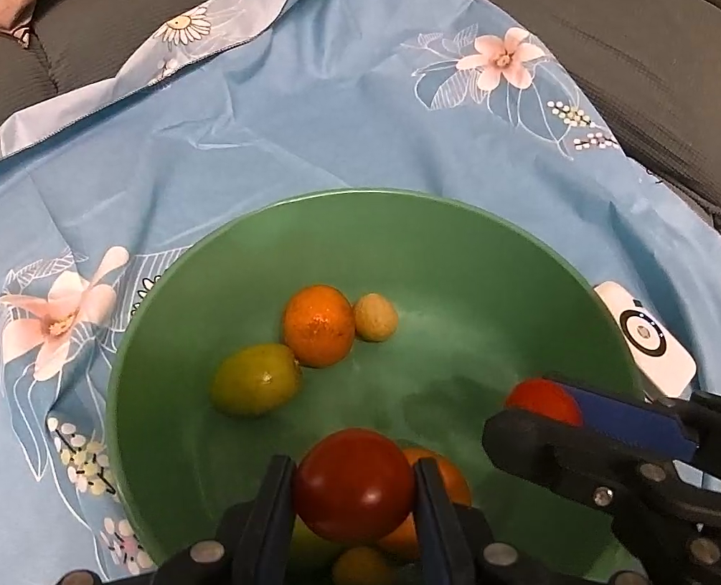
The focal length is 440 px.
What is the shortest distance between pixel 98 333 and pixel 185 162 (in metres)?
0.20

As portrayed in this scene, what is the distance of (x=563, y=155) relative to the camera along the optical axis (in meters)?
0.42

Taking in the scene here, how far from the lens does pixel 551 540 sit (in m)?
0.14

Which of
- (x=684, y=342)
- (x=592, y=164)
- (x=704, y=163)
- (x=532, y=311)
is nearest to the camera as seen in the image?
(x=532, y=311)

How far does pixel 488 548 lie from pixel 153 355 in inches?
5.74

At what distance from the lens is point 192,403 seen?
0.19m

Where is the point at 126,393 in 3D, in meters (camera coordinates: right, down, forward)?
(-0.086, 0.034, 0.141)

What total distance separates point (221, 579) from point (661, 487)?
9.2 cm

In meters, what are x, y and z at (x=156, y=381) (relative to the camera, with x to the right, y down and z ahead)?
(-0.084, 0.034, 0.164)

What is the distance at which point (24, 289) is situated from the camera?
24.0 cm

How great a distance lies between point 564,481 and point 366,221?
164 mm

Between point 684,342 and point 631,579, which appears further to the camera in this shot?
point 684,342

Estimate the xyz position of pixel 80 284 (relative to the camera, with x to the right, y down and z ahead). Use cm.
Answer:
(-18.9, -1.2, 25.6)

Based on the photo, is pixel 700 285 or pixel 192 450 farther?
pixel 700 285

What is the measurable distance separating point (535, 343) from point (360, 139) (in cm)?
28.6

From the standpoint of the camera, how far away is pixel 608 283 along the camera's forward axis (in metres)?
0.29

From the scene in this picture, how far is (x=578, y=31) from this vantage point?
1.590ft

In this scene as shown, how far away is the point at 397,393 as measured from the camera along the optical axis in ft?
0.74

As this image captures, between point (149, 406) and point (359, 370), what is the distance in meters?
0.11

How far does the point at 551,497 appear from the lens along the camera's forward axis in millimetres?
160

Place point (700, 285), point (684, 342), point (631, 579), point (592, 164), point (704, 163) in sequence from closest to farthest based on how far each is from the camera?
point (631, 579) < point (684, 342) < point (700, 285) < point (592, 164) < point (704, 163)

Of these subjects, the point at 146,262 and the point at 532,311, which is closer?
the point at 532,311

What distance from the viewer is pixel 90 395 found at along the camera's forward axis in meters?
0.20
